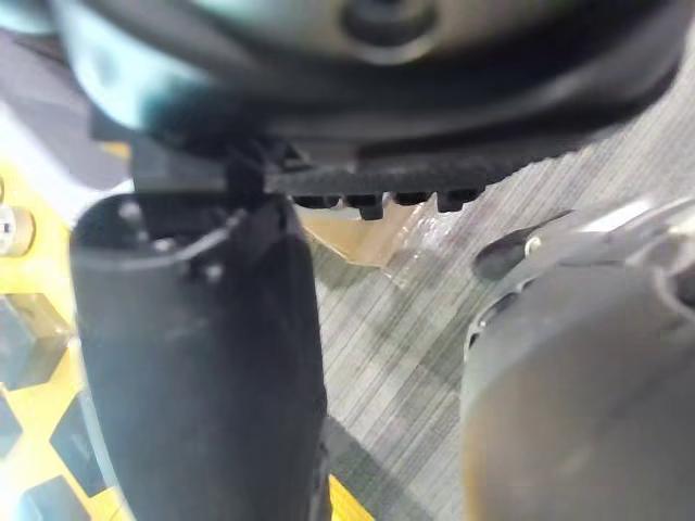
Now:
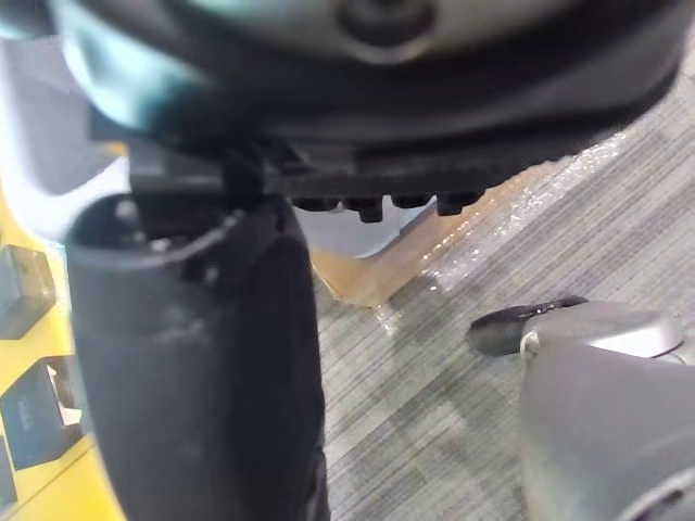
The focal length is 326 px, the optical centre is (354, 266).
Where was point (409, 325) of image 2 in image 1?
[419, 274]
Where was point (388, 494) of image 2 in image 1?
[435, 428]
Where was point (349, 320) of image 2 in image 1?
[361, 285]
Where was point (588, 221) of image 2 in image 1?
hidden
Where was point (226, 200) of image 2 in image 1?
on the gripper
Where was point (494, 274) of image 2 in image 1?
[487, 206]
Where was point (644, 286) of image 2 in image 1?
[625, 184]
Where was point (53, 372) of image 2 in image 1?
hidden
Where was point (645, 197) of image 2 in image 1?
hidden
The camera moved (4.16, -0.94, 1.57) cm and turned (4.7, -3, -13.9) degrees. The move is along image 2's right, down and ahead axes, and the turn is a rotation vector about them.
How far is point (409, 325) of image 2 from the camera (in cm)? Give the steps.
In image 1: (419, 274)
Lens distortion: small
Corrected for the turn = (419, 274) rotated by (-4.7, 3, 13.9) degrees = (430, 319)
Disparity in x = 430 − 409 = 21 px
Pixels from centre = 430 − 354 = 76 px
Depth = (focal length × move right − pixels from centre × move ahead) / disparity = (326 × 4.16 − 76 × 1.57) / 21 = (1356.16 − 119.32) / 21 = 1236.84 / 21 = 58.9 cm
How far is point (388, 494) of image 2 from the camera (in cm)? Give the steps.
In image 1: (435, 428)
Lens distortion: small
Corrected for the turn = (435, 428) rotated by (-4.7, 3, 13.9) degrees = (410, 483)
Disparity in x = 410 − 388 = 22 px
Pixels from centre = 410 − 354 = 56 px
Depth = (focal length × move right − pixels from centre × move ahead) / disparity = (326 × 4.16 − 56 × 1.57) / 22 = (1356.16 − 87.92) / 22 = 1268.24 / 22 = 57.6 cm
